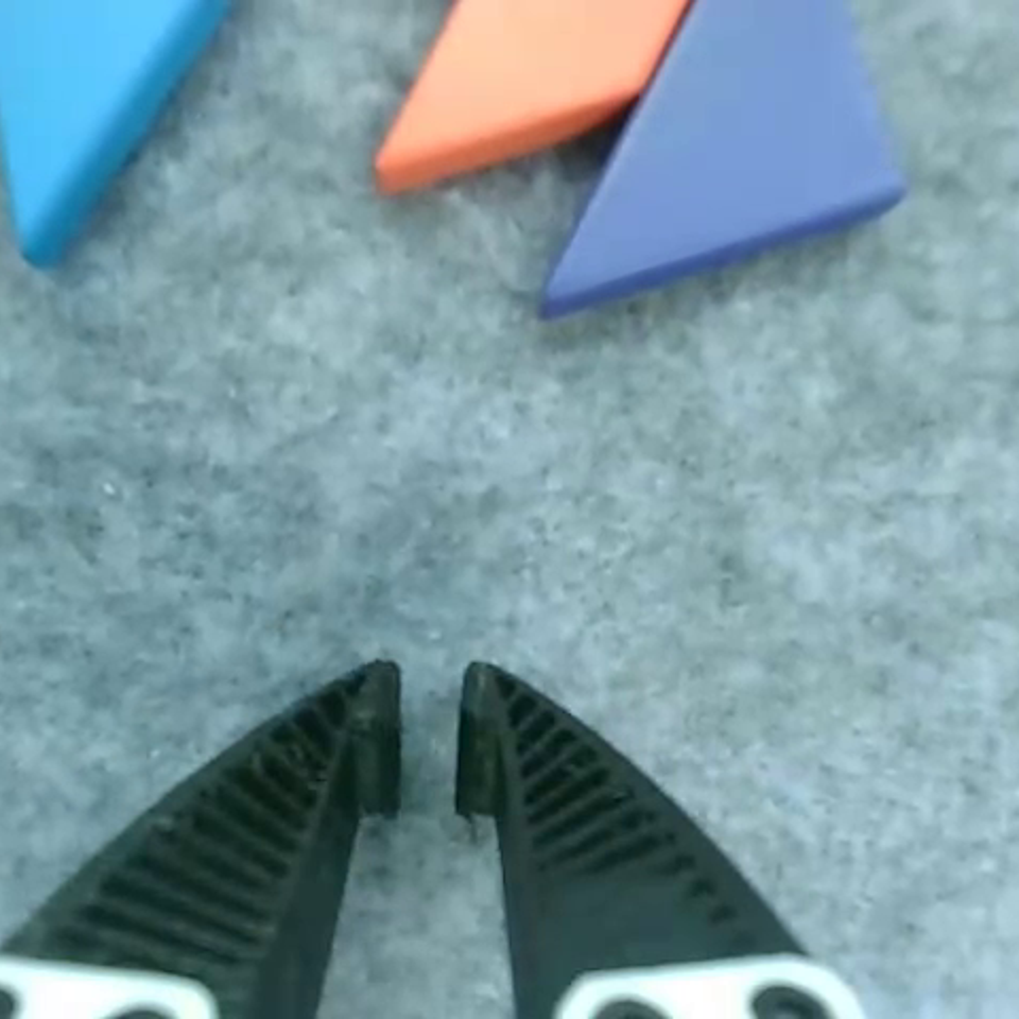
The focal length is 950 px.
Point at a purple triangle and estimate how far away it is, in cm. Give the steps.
Pixel: (744, 149)
Edge pixels: (664, 60), (729, 262)
Size in the image = √((729 - 664)² + (262 - 60)²) = 212 px
Real size ≈ 2.5 cm
Distance = focal length · real size / size in the image = 950 · 2.5 / 212 = 11.2 cm
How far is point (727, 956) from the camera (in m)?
0.079
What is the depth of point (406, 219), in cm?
12.3
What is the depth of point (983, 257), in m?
0.121
